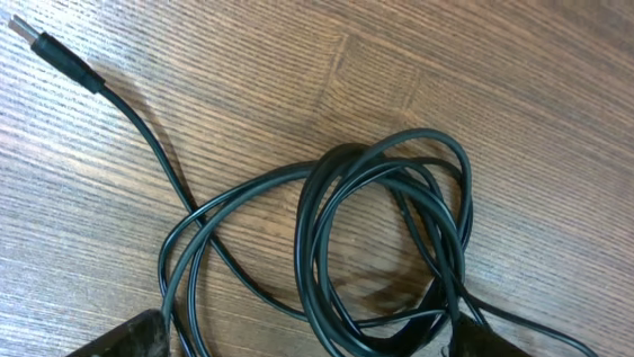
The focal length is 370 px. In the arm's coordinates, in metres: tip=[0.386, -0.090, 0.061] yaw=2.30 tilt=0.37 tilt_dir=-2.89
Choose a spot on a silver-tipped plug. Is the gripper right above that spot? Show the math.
Silver-tipped plug: pixel (18, 26)
Going straight down, the gripper lands at: (292, 284)
Gap right in the image ≈ -0.094 m
Gap up in the image ≈ 0.091 m
Image right, in the arm's axes = (cos(yaw), sin(yaw)) = (cos(2.30), sin(2.30)) = (-0.666, 0.746)
Image up, in the arm's axes = (-sin(yaw), cos(yaw)) = (-0.746, -0.666)
Move = gap right * image right + gap up * image up = -0.094 * (-0.666, 0.746) + 0.091 * (-0.746, -0.666) = (-0.005, -0.131) m
New position = tip + move = (0.386, -0.090) + (-0.005, -0.131) = (0.381, -0.221) m
Length of the move = sqrt((-0.005)^2 + (-0.131)^2) = 0.131 m
Lined up (within 0.02 m)? 0.131 >= 0.02, so no
